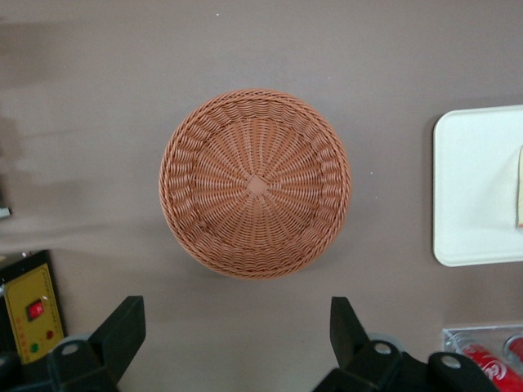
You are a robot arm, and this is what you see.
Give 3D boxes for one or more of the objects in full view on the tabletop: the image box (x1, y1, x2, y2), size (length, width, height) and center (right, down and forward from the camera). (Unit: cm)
1. round brown wicker basket: [159, 89, 351, 279]; [28.3, 27.9, 6.0]; [-1.0, -1.5, 51.0] cm

